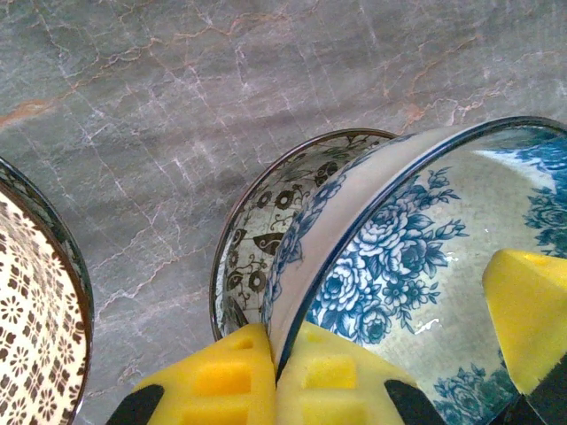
In terms of depth, which comes first from the camera: the lattice-patterned bowl @ column 35, row 319 or the leaf-patterned bowl @ column 266, row 221? the lattice-patterned bowl
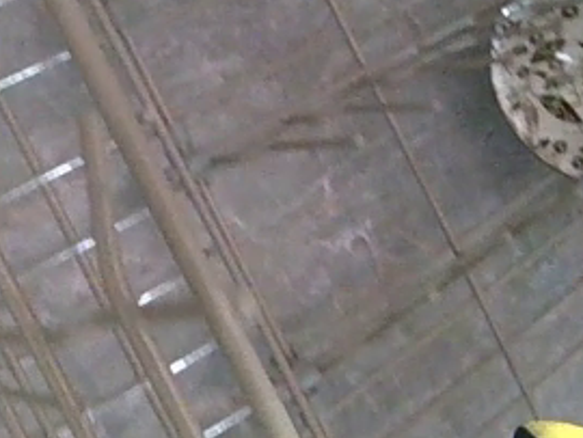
In terms of depth, which comes first from the camera: the surface at column 251, row 141 or the surface at column 106, row 404? the surface at column 106, row 404
